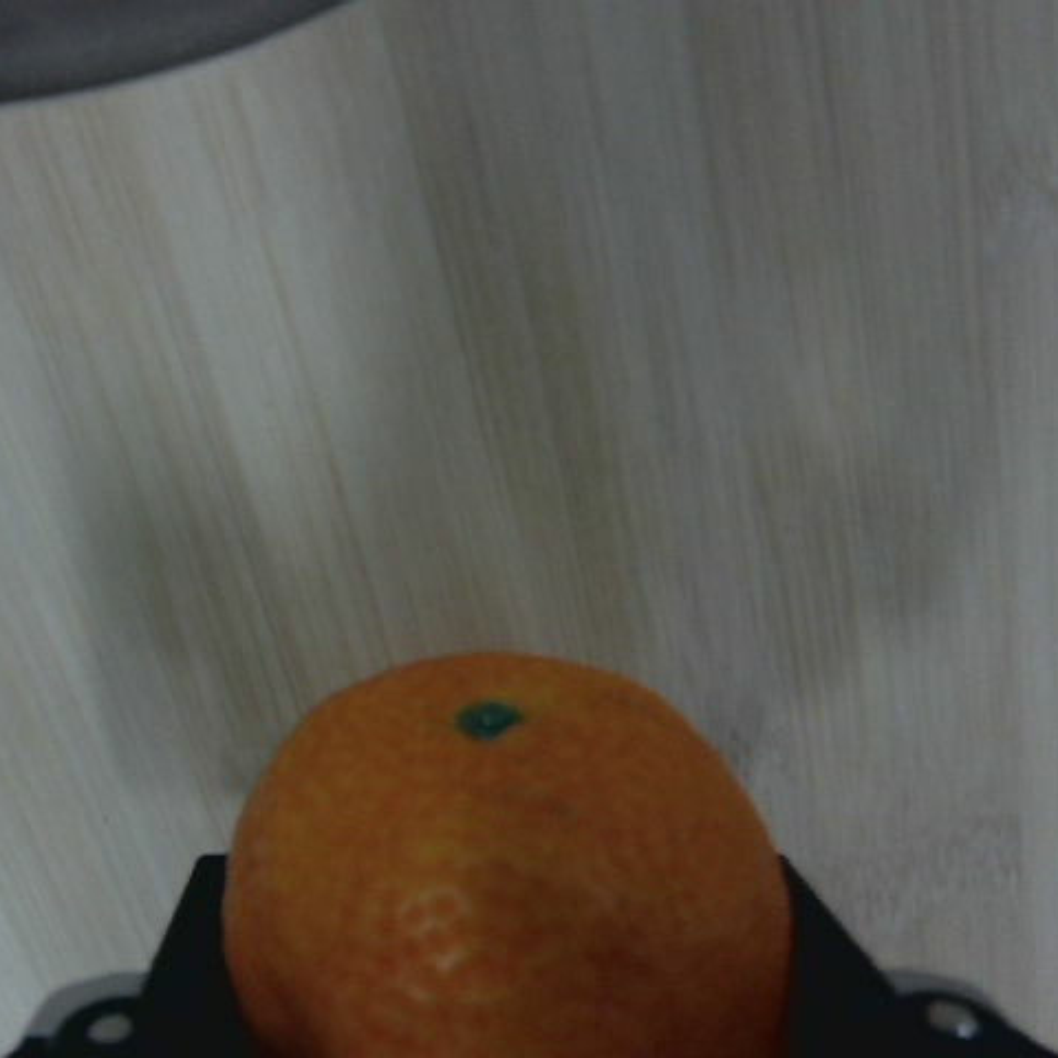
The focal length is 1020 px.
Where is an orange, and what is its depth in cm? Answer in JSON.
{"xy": [497, 858], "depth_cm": 10.8}
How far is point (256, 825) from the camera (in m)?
0.127
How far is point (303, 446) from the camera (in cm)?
14.9
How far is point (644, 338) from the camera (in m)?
0.146
